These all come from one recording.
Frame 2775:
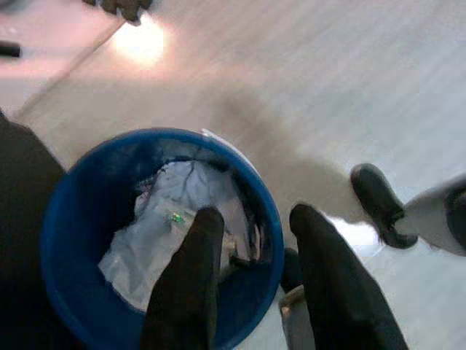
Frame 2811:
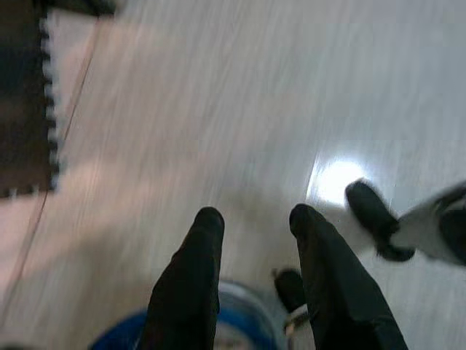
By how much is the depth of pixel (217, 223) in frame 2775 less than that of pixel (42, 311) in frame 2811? 21.1 in
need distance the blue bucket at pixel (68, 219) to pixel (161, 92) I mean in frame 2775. 13.7 in
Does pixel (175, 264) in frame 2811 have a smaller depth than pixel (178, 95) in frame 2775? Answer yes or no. yes
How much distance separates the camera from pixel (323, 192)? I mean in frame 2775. 24.2 in
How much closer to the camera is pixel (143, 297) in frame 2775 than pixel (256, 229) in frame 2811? 6.7 in
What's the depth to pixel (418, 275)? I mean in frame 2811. 23.6 in
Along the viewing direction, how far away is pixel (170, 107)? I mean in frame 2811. 26.9 in
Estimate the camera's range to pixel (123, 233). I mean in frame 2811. 25.5 in
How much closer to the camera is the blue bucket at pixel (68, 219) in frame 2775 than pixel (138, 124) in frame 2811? 11.5 in
